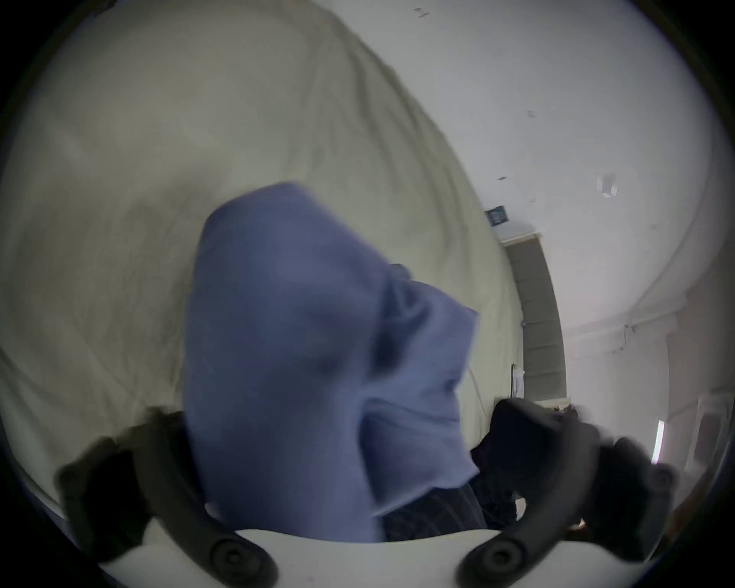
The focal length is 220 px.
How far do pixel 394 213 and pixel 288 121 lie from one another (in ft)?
0.55

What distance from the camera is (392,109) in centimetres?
41.3

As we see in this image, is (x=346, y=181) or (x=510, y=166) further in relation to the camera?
(x=510, y=166)

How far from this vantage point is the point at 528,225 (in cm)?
129.9

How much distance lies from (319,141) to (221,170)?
0.11 metres

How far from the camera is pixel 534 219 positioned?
1.23 m

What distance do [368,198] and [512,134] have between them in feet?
3.71

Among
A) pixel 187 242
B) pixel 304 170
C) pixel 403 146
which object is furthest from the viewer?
pixel 403 146

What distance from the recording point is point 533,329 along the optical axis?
1111 millimetres

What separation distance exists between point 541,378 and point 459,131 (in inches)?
56.85

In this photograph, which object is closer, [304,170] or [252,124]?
[252,124]

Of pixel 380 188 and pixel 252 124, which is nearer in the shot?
pixel 252 124

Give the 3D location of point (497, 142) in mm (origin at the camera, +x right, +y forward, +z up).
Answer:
(667, 806, 782)

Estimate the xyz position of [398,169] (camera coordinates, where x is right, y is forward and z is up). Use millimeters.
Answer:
(50, 316, 205)

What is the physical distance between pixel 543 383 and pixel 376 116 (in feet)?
4.90

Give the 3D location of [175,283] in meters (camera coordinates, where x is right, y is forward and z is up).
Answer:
(-0.093, 0.078, 0.005)

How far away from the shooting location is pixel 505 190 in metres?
1.09

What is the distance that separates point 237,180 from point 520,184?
4.883 ft

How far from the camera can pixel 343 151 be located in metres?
0.21

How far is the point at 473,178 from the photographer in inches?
41.64

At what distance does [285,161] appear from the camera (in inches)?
5.54

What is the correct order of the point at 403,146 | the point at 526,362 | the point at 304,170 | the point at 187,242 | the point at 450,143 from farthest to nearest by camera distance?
the point at 526,362 → the point at 450,143 → the point at 403,146 → the point at 304,170 → the point at 187,242

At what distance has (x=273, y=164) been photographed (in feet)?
0.43
